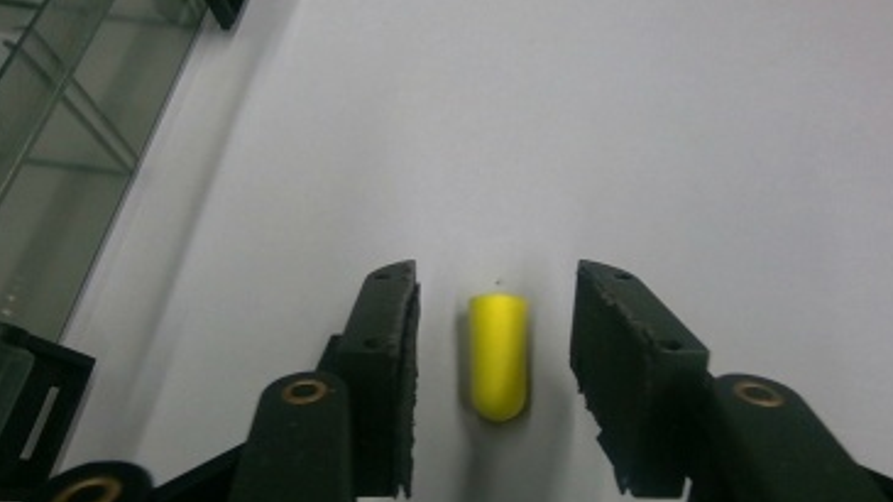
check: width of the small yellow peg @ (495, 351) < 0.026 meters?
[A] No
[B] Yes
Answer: [B] Yes
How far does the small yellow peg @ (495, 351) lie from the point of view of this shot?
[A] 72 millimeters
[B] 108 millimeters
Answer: [B] 108 millimeters
